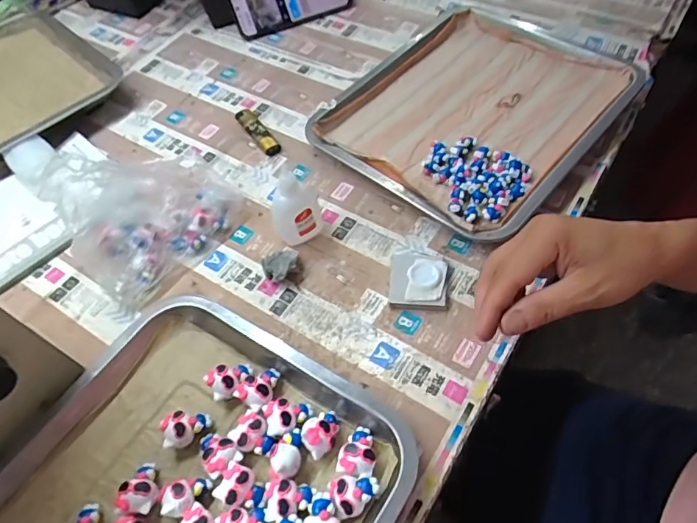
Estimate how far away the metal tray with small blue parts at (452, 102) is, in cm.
57.0
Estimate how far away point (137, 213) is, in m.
0.407
